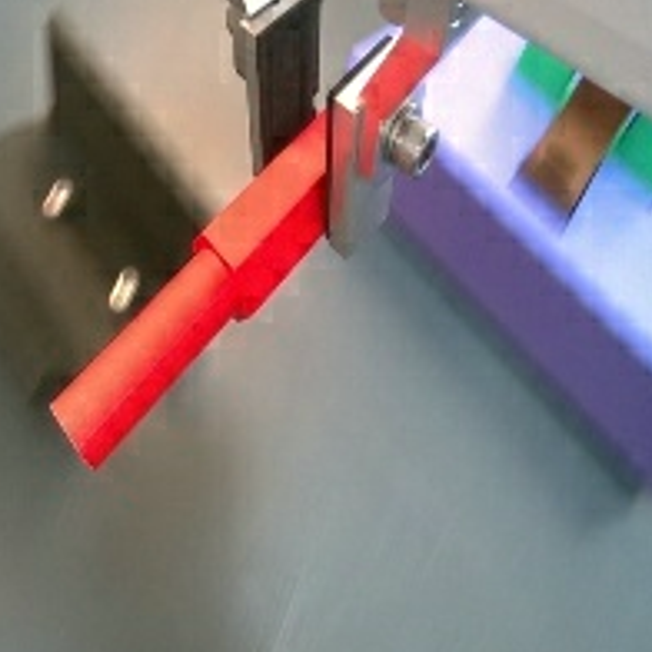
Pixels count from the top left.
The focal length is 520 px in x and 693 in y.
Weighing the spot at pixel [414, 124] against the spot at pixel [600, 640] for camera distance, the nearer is the spot at pixel [414, 124].
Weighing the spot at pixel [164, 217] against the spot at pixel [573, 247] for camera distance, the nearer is the spot at pixel [164, 217].
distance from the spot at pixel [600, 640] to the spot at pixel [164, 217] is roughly 0.237 metres
